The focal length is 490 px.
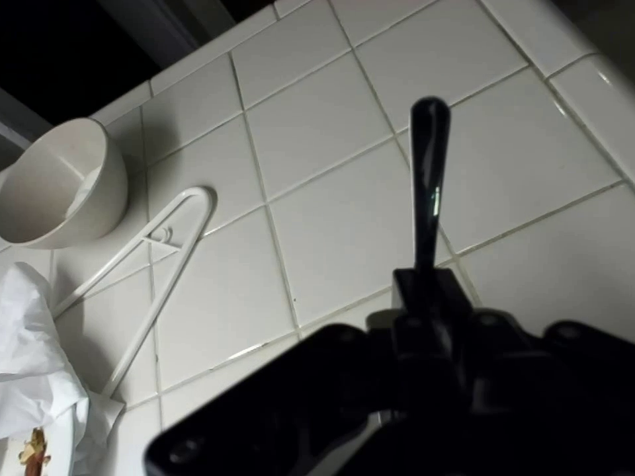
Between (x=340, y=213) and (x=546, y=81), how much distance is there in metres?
0.165

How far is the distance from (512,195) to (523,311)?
0.246ft

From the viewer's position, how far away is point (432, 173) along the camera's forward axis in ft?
0.518

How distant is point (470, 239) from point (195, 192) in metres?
0.233

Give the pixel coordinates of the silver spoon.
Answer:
(430, 158)

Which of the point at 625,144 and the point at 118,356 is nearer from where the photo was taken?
the point at 625,144

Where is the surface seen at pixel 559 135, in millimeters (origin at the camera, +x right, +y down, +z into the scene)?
(152, -64, 298)

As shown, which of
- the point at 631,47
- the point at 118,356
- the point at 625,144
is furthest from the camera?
the point at 631,47

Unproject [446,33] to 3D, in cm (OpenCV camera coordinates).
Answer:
(10.2, -16.1, 38.0)

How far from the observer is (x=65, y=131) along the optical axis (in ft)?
1.474

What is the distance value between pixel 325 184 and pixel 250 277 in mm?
89

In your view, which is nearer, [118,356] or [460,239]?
[460,239]

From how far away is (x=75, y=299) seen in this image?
42.1 centimetres

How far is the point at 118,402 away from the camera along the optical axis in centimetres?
35.2

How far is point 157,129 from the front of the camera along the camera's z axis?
19.31 inches

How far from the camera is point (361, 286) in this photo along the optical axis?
12.29 inches

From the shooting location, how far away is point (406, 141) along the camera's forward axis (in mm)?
349

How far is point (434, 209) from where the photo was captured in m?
0.163
